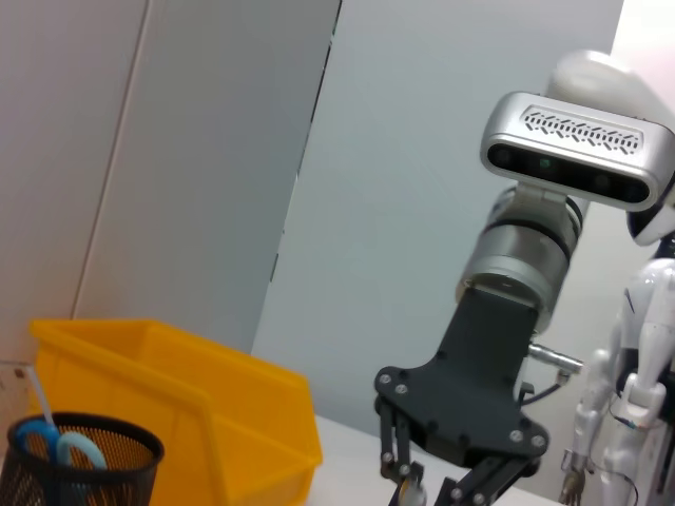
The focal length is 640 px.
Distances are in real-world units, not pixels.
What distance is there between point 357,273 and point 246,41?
367 mm

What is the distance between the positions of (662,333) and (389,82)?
4.112 feet

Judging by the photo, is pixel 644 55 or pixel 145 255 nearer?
pixel 145 255

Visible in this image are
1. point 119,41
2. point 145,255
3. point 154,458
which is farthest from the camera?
point 145,255

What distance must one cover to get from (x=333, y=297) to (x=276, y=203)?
16.3 cm

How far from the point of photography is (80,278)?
22.60 inches

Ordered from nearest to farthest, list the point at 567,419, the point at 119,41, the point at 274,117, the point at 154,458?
the point at 154,458
the point at 119,41
the point at 274,117
the point at 567,419

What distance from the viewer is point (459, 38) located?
36.49 inches

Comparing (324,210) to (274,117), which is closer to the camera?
(274,117)

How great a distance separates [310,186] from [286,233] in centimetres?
7.8

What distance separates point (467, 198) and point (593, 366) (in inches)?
59.91

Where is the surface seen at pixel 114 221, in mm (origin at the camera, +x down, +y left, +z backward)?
(-31, 199, -594)

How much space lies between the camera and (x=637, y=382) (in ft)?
5.780

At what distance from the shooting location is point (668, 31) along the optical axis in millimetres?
2501

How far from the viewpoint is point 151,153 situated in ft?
2.027

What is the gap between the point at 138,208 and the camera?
0.620 m

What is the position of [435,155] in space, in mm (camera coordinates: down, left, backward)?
(-145, -152, -932)

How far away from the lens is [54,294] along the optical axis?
548 millimetres

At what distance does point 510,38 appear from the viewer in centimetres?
92.6

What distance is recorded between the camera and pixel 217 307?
813 mm

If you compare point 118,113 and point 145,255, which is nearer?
point 118,113

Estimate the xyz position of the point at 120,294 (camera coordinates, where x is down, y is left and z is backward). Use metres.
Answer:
(0.038, 0.204, -0.630)

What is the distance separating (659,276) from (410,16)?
4.242 feet
